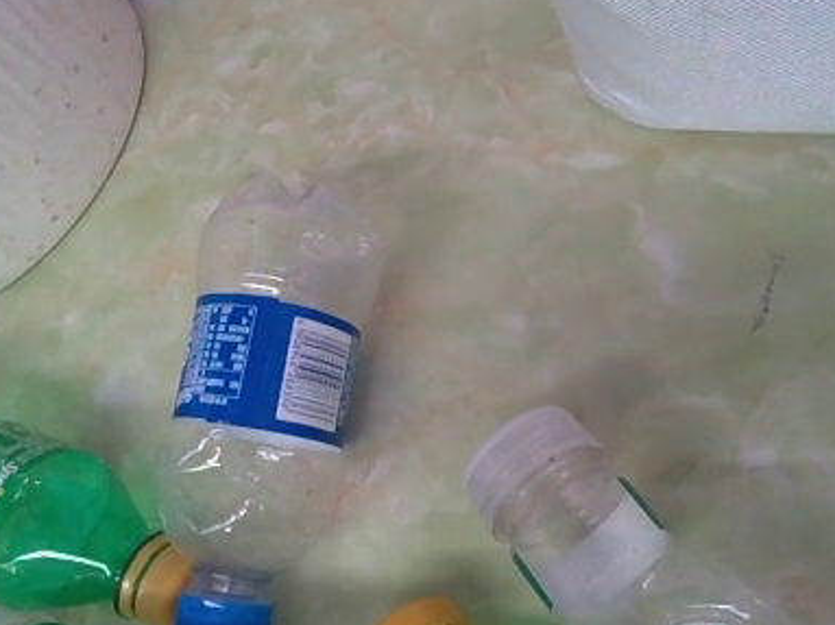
1. Name the smaller of the two real objects: the blue label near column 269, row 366 or the green bottle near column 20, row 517. Return JSON.
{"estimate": "blue label"}
2. in the image, relative to the green bottle, is the blue label left or right? Return JSON.
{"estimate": "right"}
3. The green bottle won't move. To reach it, does the blue label go up or down in the image? Return JSON.
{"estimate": "down"}
